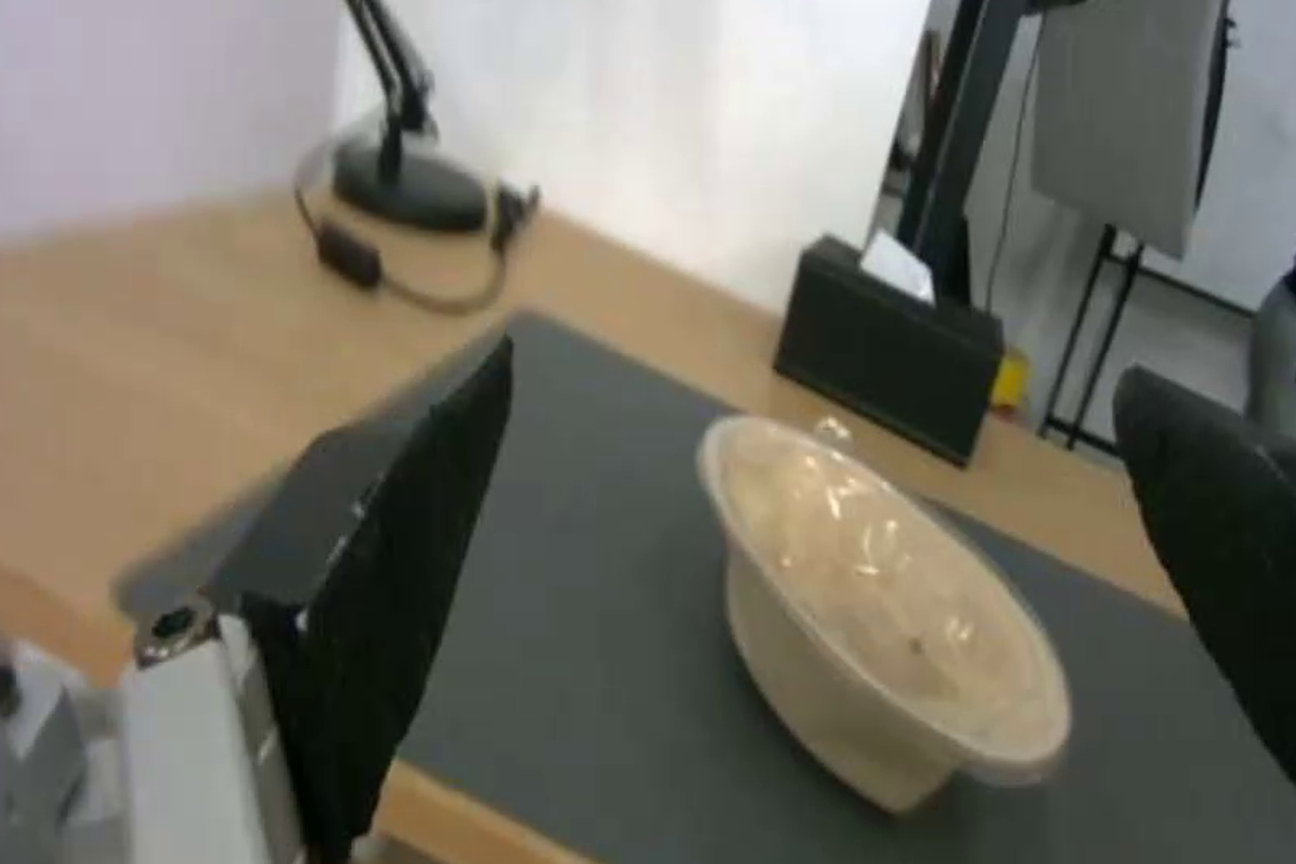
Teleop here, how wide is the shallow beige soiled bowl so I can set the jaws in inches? Side to side, the width of the shallow beige soiled bowl is about 5 in.
